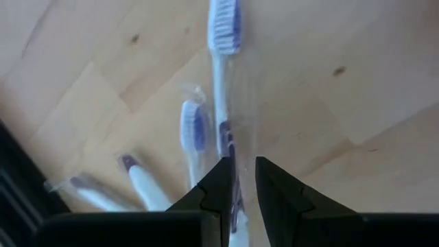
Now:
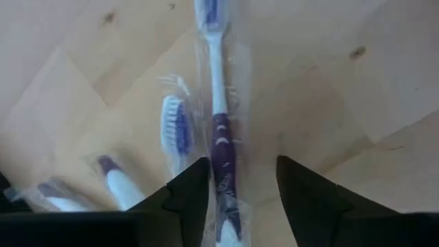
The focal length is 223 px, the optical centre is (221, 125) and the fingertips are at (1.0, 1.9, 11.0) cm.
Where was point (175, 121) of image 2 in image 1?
[194, 122]
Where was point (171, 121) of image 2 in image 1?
[189, 122]
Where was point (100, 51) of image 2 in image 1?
[126, 66]
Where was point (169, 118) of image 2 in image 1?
[187, 119]
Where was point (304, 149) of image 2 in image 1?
[297, 149]
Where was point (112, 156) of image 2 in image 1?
[133, 155]
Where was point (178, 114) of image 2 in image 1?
[195, 116]
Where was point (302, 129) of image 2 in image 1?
[296, 132]
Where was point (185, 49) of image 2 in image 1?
[197, 66]
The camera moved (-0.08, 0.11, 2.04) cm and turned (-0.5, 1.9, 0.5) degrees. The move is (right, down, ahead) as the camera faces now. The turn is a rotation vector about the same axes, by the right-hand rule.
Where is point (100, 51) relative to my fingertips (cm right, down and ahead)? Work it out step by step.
Match in image 1: (126, 66)
Lens distortion: small
With the camera's turn undone = (126, 66) rotated by (0.5, -1.9, -0.5) degrees = (116, 64)
Disparity in x = 116 − 100 = 16 px
Pixels from centre = 116 − 221 = -105 px
Depth = (focal length × move right − pixels from centre × move ahead) ÷ disparity = (223 × (-0.08) − (-105) × 2.04) ÷ 16 = (-17.84 − (-214.2)) ÷ 16 = 196.36 ÷ 16 = 12.3 cm
Right of the camera = (x − centre x) × depth ÷ focal length = (100 − 221) × 12.3 ÷ 223 = -6.7 cm
Down from the camera = (y − centre y) × depth ÷ focal length = (51 − 125) × 12.3 ÷ 223 = -4.1 cm
From the fingertips = (right, down, depth) − fingertips = (-6.7, -4.1, 12.3) − (1.0, 1.9, 11.0) = (-7.7, -6.0, 1.3) cm
Between the fingers? no
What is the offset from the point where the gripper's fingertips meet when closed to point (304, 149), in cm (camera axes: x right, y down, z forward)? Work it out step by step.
Match in image 1: (297, 149)
Lens distortion: small
With the camera's turn undone = (297, 149) rotated by (0.5, -1.9, -0.5) degrees = (289, 146)
Disparity in x = 289 − 304 = -15 px
Pixels from centre = 289 − 221 = 68 px
Depth = (focal length × move right − pixels from centre × move ahead) ÷ disparity = (223 × (-0.08) − 68 × 2.04) ÷ (-15) = (-17.84 − 138.72) ÷ (-15) = -156.56 ÷ (-15) = 10.4 cm
Right of the camera = (x − centre x) × depth ÷ focal length = (304 − 221) × 10.4 ÷ 223 = 3.9 cm
Down from the camera = (y − centre y) × depth ÷ focal length = (149 − 125) × 10.4 ÷ 223 = 1.1 cm
From the fingertips = (right, down, depth) − fingertips = (3.9, 1.1, 10.4) − (1.0, 1.9, 11.0) = (2.9, -0.8, -0.6) cm
Between the fingers? maybe
